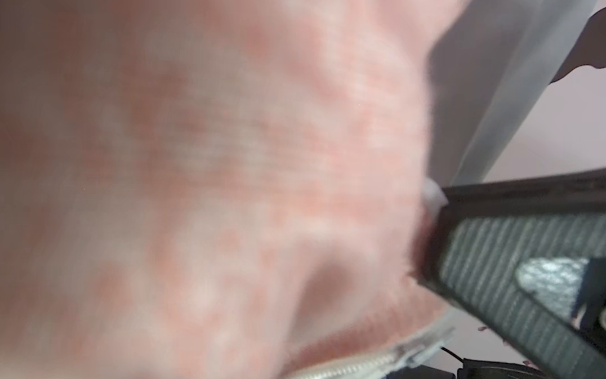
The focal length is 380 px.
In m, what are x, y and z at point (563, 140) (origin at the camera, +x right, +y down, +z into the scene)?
(0.325, -0.060, 0.570)

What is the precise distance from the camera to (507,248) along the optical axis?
0.082 meters

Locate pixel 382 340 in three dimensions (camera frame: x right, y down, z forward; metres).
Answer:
(0.016, 0.030, 0.087)

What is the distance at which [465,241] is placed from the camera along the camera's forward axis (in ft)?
0.267

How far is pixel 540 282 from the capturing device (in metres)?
0.086

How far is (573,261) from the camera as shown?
0.283 feet

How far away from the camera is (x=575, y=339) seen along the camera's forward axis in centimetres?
8.8

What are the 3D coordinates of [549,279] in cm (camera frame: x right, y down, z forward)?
(4.6, 1.6, 8.6)

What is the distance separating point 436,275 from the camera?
0.084 meters

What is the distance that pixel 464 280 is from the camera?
0.277 ft

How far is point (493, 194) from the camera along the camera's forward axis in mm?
84

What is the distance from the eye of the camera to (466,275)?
8.4cm
